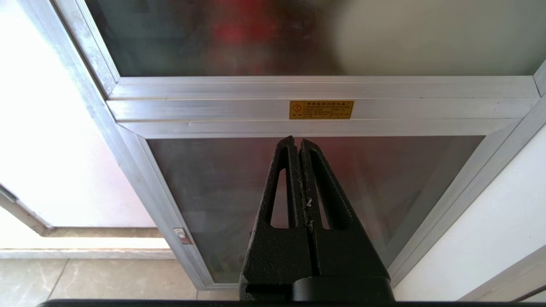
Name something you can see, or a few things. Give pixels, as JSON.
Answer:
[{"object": "yellow label", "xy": [320, 110]}]

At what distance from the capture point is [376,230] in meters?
0.618

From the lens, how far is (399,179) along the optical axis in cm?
48.0

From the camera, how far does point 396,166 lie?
0.456 metres
